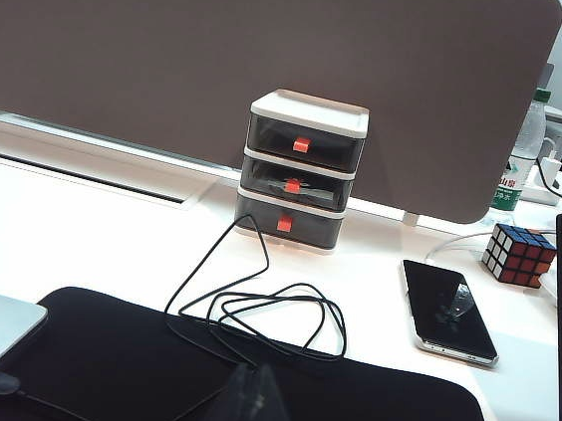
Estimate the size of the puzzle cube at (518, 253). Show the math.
Physical size ≈ 7.6 cm
Edges: (507, 283), (529, 229)
Size in pixels = √((529 − 507)² + (283 − 229)²) = 58 px
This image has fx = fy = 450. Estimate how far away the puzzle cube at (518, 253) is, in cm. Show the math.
Distance = focal length × physical size / size in pixels = 450 × 7.6 / 58 = 59.0 cm
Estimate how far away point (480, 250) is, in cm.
65.3
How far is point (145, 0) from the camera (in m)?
0.630
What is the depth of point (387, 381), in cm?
35.7
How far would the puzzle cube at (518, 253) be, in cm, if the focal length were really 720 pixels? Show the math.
Distance = focal length × physical size / size in pixels = 720 × 7.6 / 58 = 94.3 cm
